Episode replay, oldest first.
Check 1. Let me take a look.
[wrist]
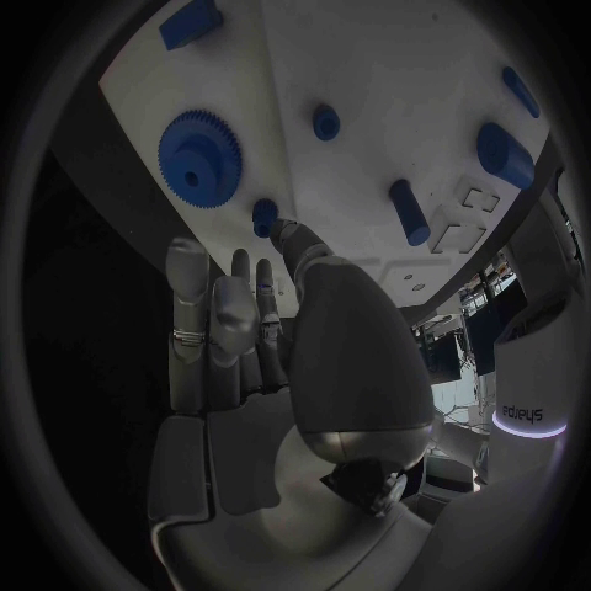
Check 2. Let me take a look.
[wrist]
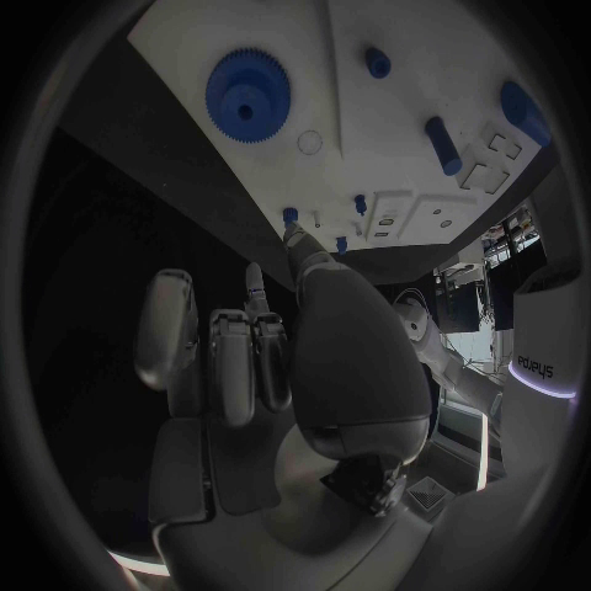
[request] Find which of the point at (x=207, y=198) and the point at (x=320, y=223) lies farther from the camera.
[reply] The point at (x=320, y=223).
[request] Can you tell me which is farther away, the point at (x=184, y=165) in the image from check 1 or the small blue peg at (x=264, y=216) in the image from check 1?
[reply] The small blue peg at (x=264, y=216) in the image from check 1.
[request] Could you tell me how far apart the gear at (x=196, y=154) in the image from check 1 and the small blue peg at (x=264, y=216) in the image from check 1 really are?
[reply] About 0.062 m.
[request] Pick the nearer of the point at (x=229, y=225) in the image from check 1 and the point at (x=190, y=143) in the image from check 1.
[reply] The point at (x=190, y=143) in the image from check 1.
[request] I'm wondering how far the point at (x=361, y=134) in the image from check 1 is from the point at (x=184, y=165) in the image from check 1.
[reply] About 0.108 m.
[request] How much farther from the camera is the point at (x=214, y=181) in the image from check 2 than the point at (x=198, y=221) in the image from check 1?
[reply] 0.023 m.
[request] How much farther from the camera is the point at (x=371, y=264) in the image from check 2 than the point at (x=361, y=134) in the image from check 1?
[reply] 0.371 m.
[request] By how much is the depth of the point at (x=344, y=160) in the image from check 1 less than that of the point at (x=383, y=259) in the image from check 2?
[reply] 0.319 m.
